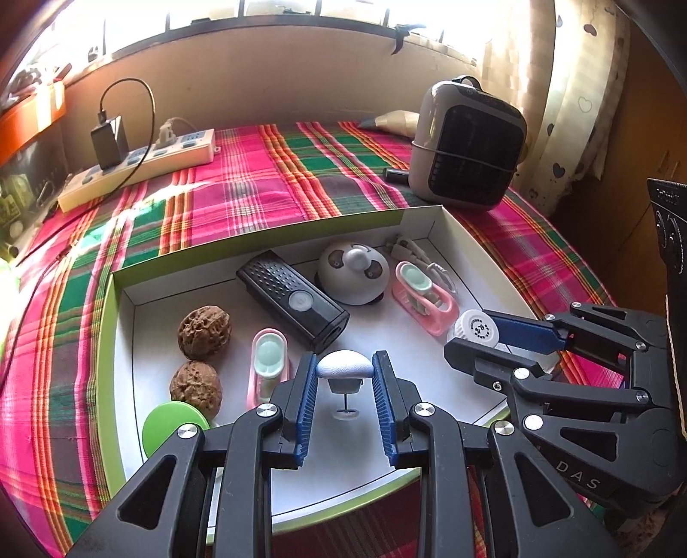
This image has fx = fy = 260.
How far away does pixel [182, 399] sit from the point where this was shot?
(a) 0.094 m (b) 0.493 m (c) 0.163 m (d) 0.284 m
(a) 0.094 m

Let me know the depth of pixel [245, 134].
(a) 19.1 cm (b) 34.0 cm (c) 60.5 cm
(b) 34.0 cm

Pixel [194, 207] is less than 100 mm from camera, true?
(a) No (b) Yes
(a) No

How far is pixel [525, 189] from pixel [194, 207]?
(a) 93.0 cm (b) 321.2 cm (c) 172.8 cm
(a) 93.0 cm

